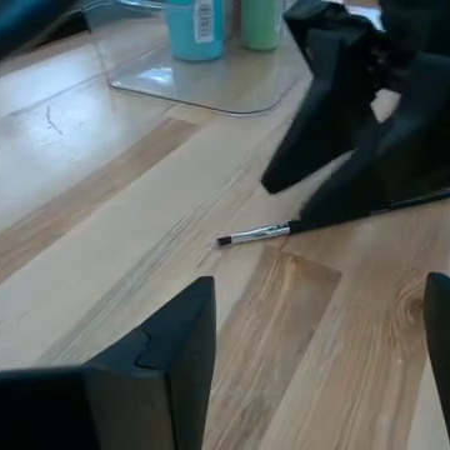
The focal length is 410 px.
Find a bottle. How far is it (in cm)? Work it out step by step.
Location: (194, 20)
Edge pixels: (169, 30), (223, 30)
Size in pixels = 223 − 169 = 54 px
True size ≈ 4.7 cm
Depth = focal length × true size / size in pixels = 410 × 4.7 / 54 = 35.7 cm
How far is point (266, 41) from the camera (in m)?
0.393
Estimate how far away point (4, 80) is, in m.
0.335
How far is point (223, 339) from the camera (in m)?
0.161
